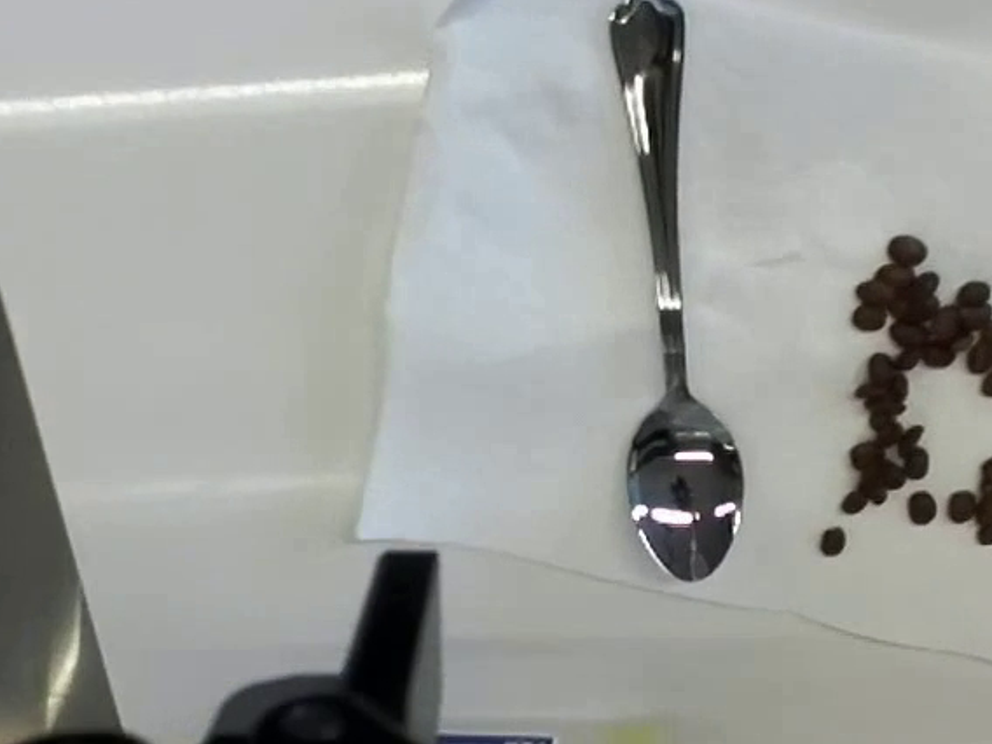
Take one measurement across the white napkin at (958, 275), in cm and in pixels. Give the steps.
Actual size ~ 18.1 cm
Edges: (911, 643), (987, 57)
Apparent size = sqrt((987 - 911)**2 + (643 - 57)**2) = 591 px
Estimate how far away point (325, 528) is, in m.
0.412
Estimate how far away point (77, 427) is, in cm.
40.3
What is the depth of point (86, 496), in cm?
41.4
